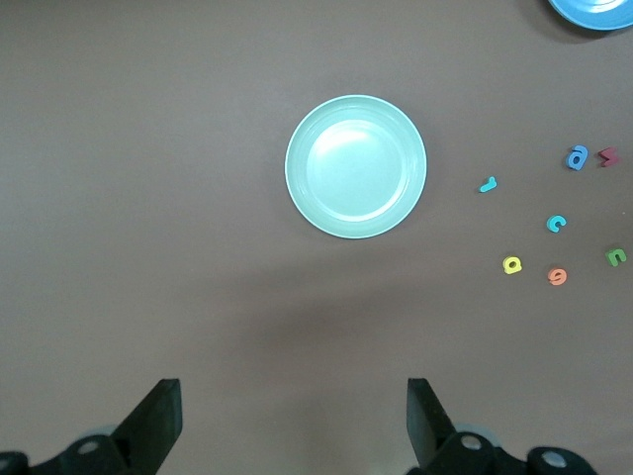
Tell the distance of the fingers tips to the green plate @ (x=354, y=155). (Unit: centimetres) Tell me briefly.
Answer: 43.1 centimetres away.
